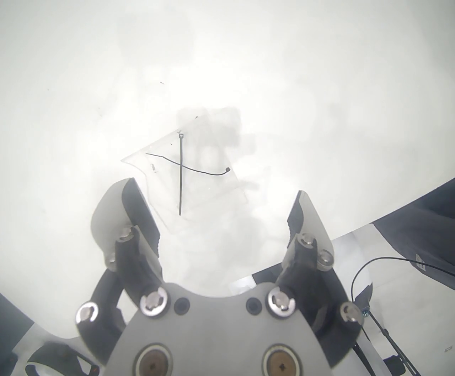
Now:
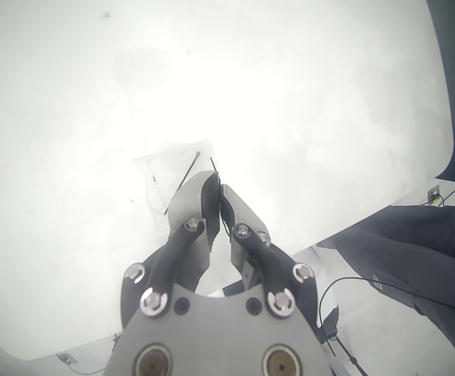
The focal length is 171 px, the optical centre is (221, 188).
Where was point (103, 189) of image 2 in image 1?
[102, 183]
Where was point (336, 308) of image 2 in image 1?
[370, 285]
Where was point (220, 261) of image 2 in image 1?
[237, 253]
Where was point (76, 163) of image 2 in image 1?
[70, 157]
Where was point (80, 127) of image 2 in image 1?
[64, 116]
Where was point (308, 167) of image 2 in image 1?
[348, 137]
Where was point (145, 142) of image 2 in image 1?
[136, 125]
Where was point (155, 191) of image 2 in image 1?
[156, 181]
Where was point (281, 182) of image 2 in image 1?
[311, 159]
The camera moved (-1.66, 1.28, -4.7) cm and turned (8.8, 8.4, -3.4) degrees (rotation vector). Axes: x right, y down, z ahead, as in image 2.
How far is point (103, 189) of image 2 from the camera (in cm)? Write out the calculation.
Same point in image 1: (102, 183)
Lens distortion: small
With the camera's turn undone = (102, 183) rotated by (-8.8, -8.4, 3.4) degrees = (59, 202)
Disparity in x = 59 - 103 = -44 px
Pixels from centre = 59 - 221 = -162 px
Depth = (focal length * move right - pixels from centre * move ahead) / disparity = (171 * (-1.66) - (-162) * (-4.7)) / (-44) = (-283.86 - 761.4) / (-44) = -1045.26 / (-44) = 23.8 cm
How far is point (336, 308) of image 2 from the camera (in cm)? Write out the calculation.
Same point in image 1: (370, 285)
Lens distortion: too large to triangulate
Estimated depth ≈ 78.2 cm
